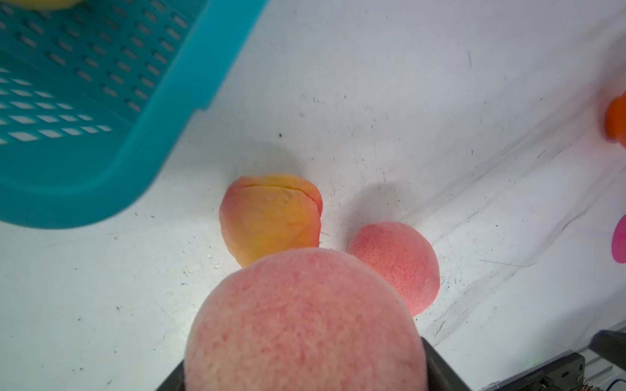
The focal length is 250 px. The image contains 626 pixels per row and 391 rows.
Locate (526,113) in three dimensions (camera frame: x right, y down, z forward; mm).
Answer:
(234, -84, 282)

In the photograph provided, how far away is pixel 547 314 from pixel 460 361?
152 millimetres

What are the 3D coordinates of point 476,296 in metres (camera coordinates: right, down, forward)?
(0.191, 0.111, 0.292)

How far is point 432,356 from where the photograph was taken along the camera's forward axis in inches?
2.66

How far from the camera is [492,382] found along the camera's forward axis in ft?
1.050

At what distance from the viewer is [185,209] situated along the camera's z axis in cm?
18.9

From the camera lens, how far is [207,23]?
9.0cm

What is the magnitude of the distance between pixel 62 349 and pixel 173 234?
0.352 feet

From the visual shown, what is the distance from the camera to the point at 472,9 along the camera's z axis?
0.807 feet

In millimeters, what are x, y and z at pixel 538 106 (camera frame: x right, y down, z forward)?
(250, -92, 286)

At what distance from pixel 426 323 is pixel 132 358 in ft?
0.913

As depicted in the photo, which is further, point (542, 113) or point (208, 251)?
point (542, 113)

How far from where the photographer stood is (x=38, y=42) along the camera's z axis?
0.153 meters

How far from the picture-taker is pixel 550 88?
0.947 feet

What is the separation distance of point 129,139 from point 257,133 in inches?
4.57

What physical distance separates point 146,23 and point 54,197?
5.46 inches

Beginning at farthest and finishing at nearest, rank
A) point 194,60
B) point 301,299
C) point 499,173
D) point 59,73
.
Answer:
point 499,173
point 59,73
point 194,60
point 301,299

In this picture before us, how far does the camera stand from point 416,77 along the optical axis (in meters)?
0.236

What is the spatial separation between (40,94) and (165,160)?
0.371ft

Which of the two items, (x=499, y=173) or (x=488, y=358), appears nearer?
(x=499, y=173)

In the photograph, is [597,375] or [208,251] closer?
[208,251]

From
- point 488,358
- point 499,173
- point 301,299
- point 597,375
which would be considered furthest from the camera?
point 597,375

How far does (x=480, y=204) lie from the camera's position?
0.277 meters
